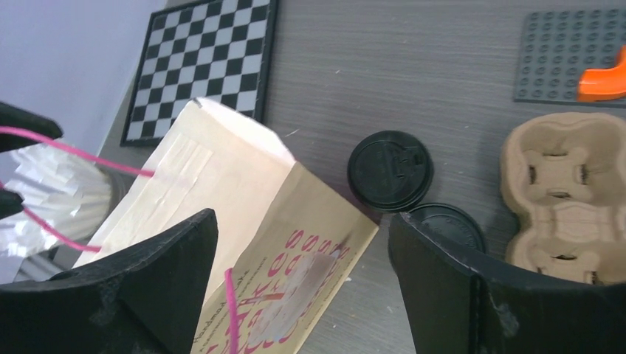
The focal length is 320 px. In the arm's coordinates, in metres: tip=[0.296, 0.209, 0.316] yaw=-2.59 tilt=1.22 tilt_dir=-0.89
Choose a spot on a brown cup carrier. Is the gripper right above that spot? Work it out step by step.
Brown cup carrier: pixel (564, 151)
Spot straight below the gripper: (388, 263)
Offset right in the image ≈ 0.202 m
Offset up in the image ≈ 0.106 m
Image right, in the arm's axes = (cos(yaw), sin(yaw)) = (cos(-2.59), sin(-2.59)) = (-0.852, -0.524)
Image up, in the arm's axes = (-sin(yaw), cos(yaw)) = (0.524, -0.852)
Move = offset right × image right + offset up × image up = 0.202 × (-0.852, -0.524) + 0.106 × (0.524, -0.852) = (-0.117, -0.196) m
New position = tip + move = (0.296, 0.209) + (-0.117, -0.196) = (0.179, 0.013) m
Length of the move = √((-0.117)² + (-0.196)²) = 0.228 m
Lined up (within 0.02 m)? 0.228 ≥ 0.02, so no
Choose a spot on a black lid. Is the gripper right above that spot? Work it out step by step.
Black lid: pixel (444, 217)
Spot straight below the gripper: (388, 263)
Offset right in the image ≈ 0.070 m
Offset up in the image ≈ 0.031 m
Image right, in the arm's axes = (cos(yaw), sin(yaw)) = (cos(-2.59), sin(-2.59)) = (-0.852, -0.524)
Image up, in the arm's axes = (-sin(yaw), cos(yaw)) = (0.524, -0.852)
Move = offset right × image right + offset up × image up = 0.070 × (-0.852, -0.524) + 0.031 × (0.524, -0.852) = (-0.043, -0.063) m
New position = tip + move = (0.296, 0.209) + (-0.043, -0.063) = (0.253, 0.146) m
Length of the move = √((-0.043)² + (-0.063)²) = 0.076 m
Lined up (within 0.02 m)? 0.076 ≥ 0.02, so no
